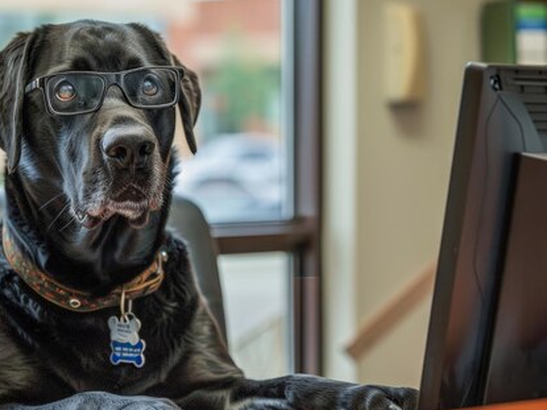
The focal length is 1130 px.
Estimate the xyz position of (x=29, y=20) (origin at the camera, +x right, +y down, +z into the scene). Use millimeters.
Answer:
(-613, -464, 2841)

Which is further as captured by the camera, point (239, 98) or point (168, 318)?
point (239, 98)

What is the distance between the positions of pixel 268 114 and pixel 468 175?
7.00 feet

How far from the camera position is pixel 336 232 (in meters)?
3.21

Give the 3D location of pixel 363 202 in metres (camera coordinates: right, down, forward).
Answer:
(0.25, -0.01, 3.18)

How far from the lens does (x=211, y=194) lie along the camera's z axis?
10.2 ft

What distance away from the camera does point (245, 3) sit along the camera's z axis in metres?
3.17

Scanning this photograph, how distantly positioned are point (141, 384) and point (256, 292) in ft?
6.10

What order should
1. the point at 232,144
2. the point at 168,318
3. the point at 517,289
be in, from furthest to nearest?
the point at 232,144, the point at 168,318, the point at 517,289

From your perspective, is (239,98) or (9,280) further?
(239,98)

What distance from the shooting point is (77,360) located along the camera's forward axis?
1308 mm

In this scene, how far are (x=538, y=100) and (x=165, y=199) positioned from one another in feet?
1.51

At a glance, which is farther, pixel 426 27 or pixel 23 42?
pixel 426 27

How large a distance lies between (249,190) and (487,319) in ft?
6.74

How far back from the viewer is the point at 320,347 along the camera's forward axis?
3258mm

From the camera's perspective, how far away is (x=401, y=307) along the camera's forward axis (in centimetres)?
325

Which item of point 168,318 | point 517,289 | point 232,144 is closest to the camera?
point 517,289

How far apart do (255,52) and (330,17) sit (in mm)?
233

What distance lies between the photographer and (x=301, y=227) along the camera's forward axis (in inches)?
127

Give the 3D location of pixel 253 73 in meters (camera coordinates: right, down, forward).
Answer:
(-0.06, -0.37, 3.21)

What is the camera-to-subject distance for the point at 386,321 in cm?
322

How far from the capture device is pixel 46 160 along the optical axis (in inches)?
51.7

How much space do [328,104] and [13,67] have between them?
6.45 ft
